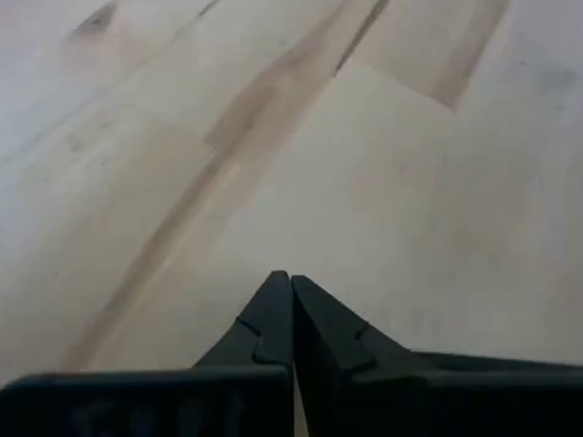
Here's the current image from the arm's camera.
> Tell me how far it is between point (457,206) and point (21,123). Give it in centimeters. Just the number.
14.5
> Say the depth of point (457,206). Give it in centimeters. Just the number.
13.5
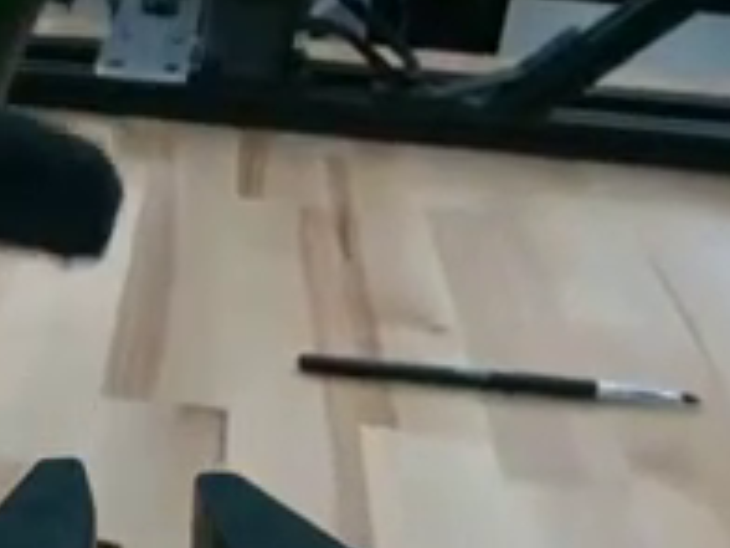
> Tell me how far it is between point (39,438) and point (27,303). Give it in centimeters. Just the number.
8.9
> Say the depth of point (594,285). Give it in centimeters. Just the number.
54.5
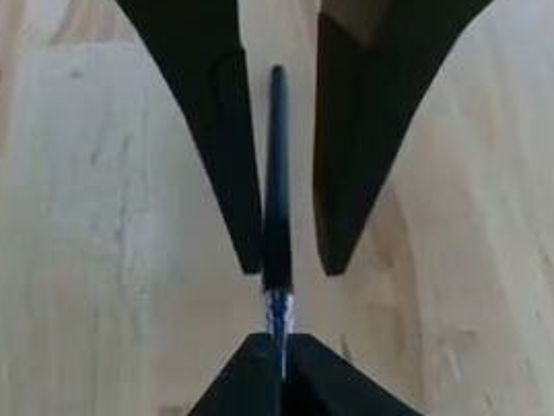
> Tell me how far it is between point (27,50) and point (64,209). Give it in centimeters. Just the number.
7.0
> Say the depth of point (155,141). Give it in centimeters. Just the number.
19.7
